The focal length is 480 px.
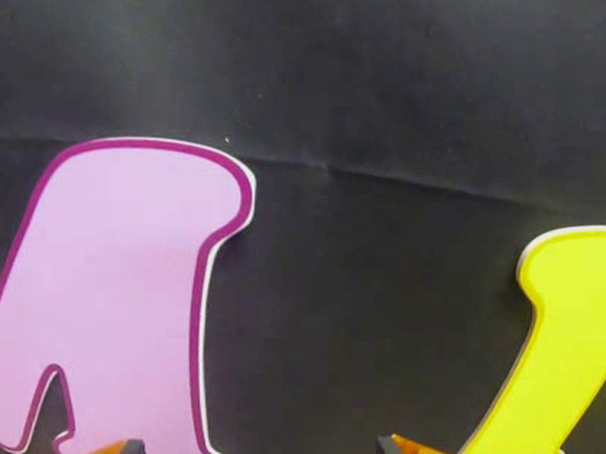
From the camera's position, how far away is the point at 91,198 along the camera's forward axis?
23.4 cm

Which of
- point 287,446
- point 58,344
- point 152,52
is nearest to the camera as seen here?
point 152,52

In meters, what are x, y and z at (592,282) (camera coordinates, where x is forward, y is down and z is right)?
(0.270, 0.039, 0.197)

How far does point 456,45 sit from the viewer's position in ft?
0.752

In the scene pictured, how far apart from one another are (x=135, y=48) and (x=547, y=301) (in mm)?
298

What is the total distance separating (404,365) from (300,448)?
10.5 cm

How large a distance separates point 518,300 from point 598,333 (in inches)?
3.49

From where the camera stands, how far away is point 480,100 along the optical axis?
0.237m

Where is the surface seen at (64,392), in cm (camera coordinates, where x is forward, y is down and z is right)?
(27.1, 12.8, -16.2)

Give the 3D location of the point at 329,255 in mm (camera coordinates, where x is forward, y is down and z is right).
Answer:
(254, 17, 14)

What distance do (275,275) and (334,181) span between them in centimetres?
6.7

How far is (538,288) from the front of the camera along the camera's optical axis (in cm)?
26.7

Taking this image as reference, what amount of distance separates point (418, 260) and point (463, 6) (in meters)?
0.167

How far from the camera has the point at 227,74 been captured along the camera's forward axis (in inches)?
8.89

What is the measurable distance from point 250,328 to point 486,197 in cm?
16.1

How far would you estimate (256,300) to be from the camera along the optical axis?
0.259 metres

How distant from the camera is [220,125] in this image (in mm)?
232

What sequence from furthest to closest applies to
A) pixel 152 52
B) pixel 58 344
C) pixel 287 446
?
1. pixel 287 446
2. pixel 58 344
3. pixel 152 52

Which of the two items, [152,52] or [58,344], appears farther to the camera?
[58,344]

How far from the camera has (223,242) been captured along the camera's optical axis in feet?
0.810

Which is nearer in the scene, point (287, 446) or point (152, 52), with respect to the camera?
point (152, 52)

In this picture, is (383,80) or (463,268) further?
(463,268)

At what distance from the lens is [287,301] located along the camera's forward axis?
0.260 meters
